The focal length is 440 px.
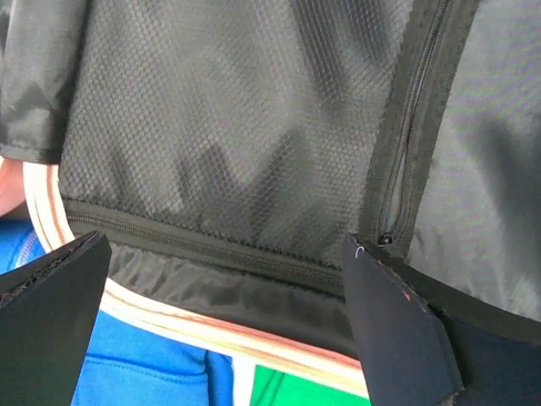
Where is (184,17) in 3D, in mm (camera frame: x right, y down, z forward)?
(-51, -110, 253)

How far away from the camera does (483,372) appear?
6.6 centimetres

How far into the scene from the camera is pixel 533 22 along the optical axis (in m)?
0.260

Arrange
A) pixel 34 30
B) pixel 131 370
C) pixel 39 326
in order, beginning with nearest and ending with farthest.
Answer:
1. pixel 39 326
2. pixel 34 30
3. pixel 131 370

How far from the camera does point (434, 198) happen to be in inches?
10.69

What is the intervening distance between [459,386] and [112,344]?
1.020ft

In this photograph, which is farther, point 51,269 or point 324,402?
point 324,402

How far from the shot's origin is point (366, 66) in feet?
0.860

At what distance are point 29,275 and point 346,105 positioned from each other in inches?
8.26

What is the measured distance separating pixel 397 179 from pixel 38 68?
0.744ft

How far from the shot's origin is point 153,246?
0.911 feet

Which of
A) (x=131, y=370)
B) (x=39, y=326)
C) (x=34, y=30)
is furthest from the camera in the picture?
(x=131, y=370)

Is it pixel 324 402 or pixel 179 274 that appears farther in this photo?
pixel 324 402

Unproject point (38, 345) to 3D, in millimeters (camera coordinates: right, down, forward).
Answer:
(-53, 32, 96)

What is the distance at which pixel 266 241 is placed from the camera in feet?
0.911

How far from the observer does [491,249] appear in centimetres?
27.0

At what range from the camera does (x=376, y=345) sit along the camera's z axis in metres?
0.116

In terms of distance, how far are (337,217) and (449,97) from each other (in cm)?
10.0

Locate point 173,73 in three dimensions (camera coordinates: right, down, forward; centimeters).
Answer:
(-5.9, -7.8, 25.9)

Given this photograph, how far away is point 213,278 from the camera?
0.278 metres

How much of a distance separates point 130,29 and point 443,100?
195 millimetres

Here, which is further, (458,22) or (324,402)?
(324,402)

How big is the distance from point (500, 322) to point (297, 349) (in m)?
0.197
